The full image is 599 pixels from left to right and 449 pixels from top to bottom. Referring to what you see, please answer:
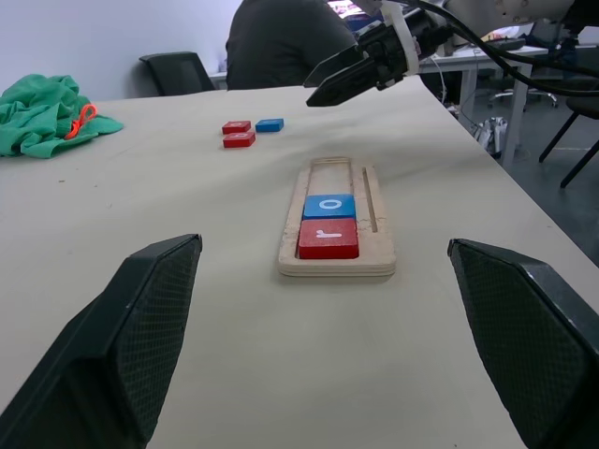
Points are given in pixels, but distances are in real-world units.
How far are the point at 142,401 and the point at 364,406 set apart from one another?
7.6cm

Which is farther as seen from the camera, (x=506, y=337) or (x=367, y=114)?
(x=367, y=114)

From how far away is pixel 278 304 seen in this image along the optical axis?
6.62 inches

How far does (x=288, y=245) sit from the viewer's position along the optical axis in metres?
0.198

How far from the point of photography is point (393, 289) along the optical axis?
0.171 meters

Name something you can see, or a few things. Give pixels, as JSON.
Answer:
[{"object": "black office chair", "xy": [175, 70]}]

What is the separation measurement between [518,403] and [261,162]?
29.4 cm

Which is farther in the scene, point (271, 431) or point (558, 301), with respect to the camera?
point (271, 431)

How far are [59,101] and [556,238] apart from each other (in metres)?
0.554

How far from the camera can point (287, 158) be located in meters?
0.339

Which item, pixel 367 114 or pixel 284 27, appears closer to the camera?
pixel 367 114

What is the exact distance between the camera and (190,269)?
9.5 cm

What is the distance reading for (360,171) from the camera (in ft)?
0.922

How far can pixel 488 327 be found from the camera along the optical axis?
0.272ft

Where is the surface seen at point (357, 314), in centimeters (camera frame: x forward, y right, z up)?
(15.8, 2.5, -3.8)

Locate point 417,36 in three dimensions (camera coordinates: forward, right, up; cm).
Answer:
(32.3, 10.5, 16.8)

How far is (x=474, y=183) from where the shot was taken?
0.267 metres
